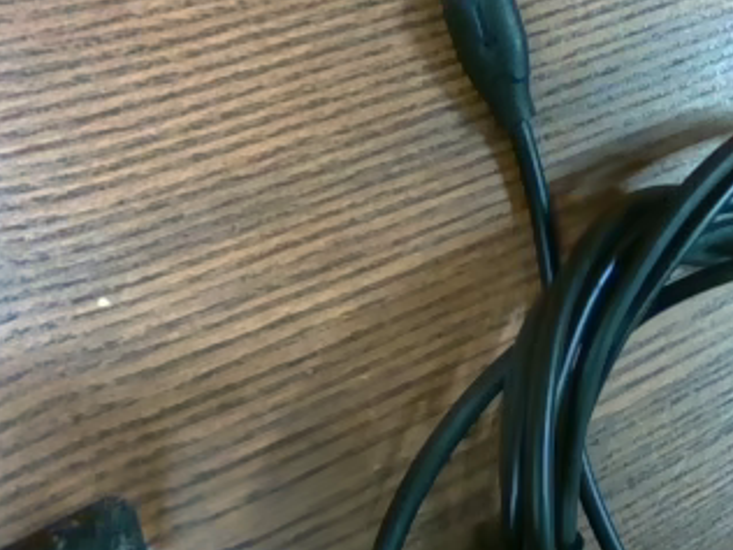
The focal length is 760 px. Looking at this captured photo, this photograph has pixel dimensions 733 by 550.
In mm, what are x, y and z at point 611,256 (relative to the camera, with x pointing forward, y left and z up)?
(111, -37, 3)

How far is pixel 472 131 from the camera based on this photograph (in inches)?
4.62

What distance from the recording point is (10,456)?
10.9cm

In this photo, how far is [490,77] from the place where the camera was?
0.110m

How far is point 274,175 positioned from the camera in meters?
0.112

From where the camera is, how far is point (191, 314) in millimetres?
112

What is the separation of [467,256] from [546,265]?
0.013 metres

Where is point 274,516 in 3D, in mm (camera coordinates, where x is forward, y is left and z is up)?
(117, 13, -36)

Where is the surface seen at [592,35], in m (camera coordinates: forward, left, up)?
(0.120, -0.037, 0.040)

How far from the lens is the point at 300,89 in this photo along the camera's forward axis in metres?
0.112

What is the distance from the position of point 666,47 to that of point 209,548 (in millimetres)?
108

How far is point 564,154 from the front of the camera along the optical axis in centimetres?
12.1

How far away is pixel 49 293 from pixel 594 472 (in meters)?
0.089

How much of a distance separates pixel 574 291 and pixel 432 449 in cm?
3.3

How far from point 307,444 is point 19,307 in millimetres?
42

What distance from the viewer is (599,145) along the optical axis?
12.2cm

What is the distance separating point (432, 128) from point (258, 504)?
62 mm

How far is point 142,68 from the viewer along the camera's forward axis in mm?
108
